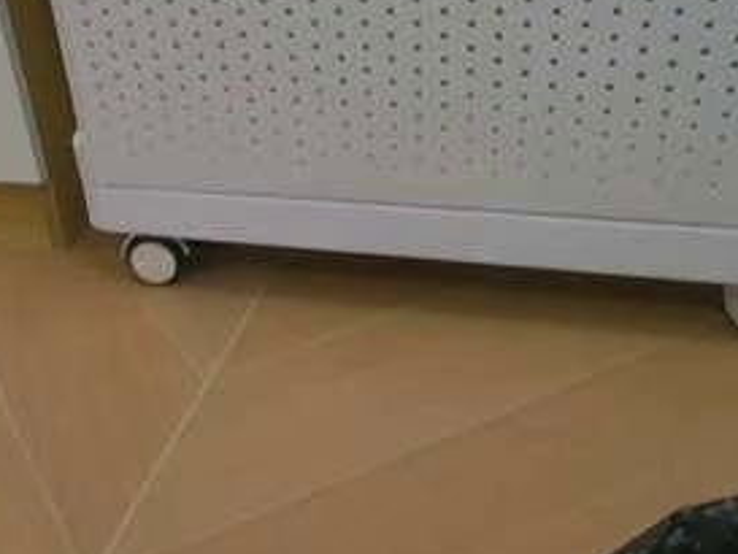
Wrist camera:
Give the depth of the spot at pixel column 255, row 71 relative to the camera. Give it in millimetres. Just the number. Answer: 757
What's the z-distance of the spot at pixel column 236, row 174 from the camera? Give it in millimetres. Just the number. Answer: 808
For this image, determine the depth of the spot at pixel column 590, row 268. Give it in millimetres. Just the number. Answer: 782
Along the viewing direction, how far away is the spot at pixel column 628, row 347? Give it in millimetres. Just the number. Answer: 804
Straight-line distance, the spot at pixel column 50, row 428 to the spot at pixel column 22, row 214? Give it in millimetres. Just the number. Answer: 289
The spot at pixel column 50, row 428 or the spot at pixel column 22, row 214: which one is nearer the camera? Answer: spot at pixel column 50, row 428
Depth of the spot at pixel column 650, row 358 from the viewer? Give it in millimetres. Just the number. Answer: 794
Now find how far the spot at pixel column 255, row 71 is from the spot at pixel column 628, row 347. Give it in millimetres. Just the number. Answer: 332
